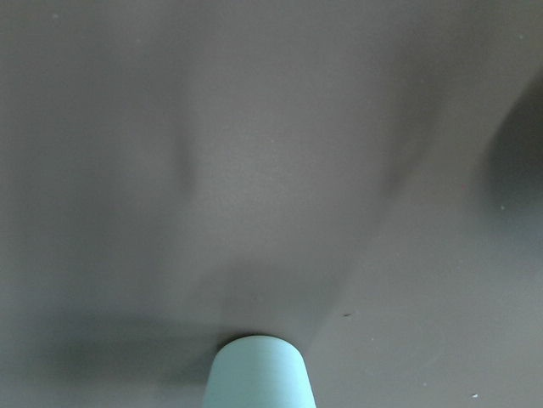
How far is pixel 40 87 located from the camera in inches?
6.26

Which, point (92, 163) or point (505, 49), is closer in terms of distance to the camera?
point (505, 49)

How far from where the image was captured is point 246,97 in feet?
0.54

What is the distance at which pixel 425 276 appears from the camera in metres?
0.22

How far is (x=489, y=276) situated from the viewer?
223mm

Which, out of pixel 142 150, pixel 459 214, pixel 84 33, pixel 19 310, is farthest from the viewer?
pixel 19 310

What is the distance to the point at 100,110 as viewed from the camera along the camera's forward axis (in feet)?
0.54

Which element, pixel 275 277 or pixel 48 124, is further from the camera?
pixel 275 277

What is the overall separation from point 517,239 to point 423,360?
105 mm

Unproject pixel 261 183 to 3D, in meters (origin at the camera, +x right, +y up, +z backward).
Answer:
(-0.005, 0.009, -0.186)

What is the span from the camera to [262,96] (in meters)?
0.16

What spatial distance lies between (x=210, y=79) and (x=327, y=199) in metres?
0.08

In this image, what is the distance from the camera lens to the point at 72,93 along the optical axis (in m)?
0.16

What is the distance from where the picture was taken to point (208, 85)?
160mm

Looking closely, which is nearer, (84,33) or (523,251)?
(84,33)

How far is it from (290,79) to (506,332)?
21.4 centimetres

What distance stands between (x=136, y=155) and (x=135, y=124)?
0.01m

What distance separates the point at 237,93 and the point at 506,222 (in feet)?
0.50

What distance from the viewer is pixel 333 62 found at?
157 millimetres

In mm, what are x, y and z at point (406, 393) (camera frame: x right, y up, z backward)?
(96, -137, -281)

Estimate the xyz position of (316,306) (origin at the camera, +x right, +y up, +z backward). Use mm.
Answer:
(26, -61, -231)

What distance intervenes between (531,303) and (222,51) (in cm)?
22.8

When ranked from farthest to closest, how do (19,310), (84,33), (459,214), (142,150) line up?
1. (19,310)
2. (459,214)
3. (142,150)
4. (84,33)
